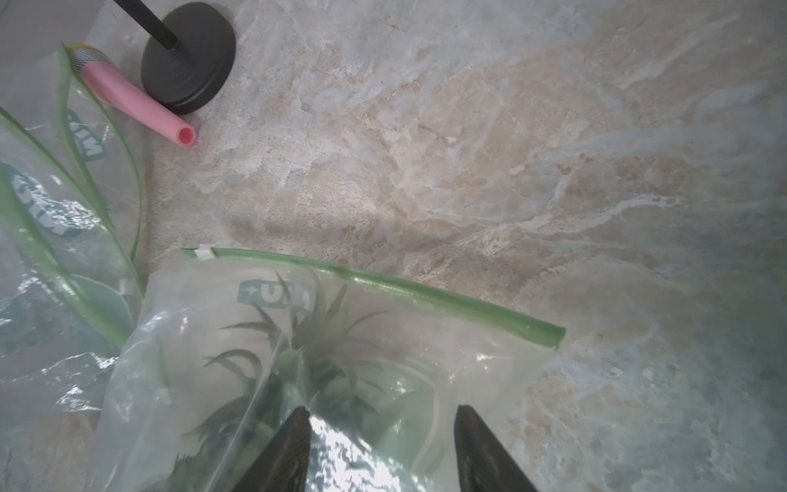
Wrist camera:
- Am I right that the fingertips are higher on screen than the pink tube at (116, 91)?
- no
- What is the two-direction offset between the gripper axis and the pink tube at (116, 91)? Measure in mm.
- left 283 mm, up 108 mm
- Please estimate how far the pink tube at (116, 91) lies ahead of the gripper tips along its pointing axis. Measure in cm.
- approximately 27.1 cm
